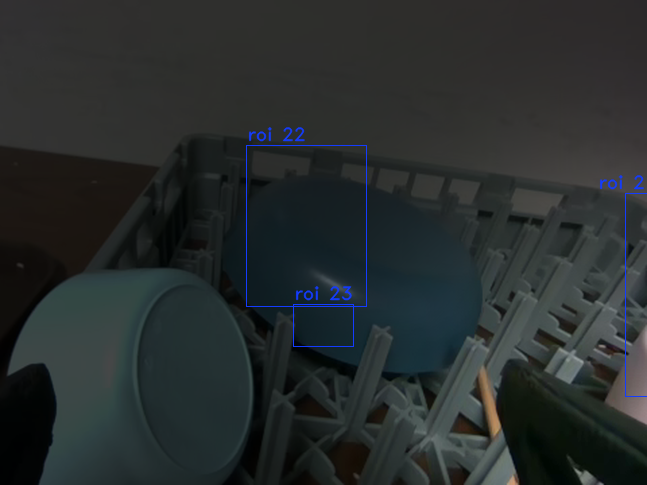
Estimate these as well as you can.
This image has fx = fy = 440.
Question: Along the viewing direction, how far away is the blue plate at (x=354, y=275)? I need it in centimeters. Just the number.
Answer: 26.8

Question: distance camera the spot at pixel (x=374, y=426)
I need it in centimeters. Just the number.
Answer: 27.9

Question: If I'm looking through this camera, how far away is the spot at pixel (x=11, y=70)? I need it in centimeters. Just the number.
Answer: 51.5

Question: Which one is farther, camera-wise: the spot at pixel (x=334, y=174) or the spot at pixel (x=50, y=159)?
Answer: spot at pixel (x=50, y=159)

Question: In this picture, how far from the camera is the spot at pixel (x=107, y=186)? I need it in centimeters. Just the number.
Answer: 51.5

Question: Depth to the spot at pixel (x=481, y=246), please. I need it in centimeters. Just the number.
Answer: 50.0

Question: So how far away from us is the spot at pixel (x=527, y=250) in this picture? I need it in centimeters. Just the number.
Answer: 48.5

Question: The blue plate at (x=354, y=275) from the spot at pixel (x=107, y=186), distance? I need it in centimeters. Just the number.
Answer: 38.8

